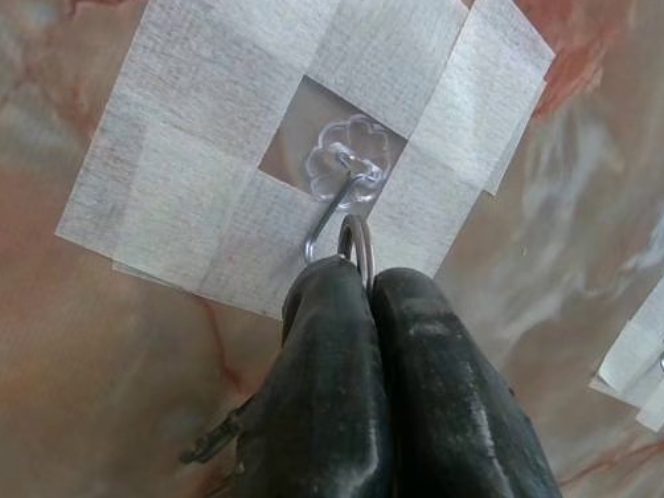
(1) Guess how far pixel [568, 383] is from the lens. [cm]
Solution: 21.5 centimetres
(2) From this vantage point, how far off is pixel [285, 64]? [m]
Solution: 0.108 metres
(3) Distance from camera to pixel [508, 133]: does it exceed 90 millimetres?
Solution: yes
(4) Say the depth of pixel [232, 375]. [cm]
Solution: 13.2 centimetres
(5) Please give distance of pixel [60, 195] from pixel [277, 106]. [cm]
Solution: 4.6 centimetres
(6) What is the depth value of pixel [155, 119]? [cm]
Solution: 10.0 centimetres
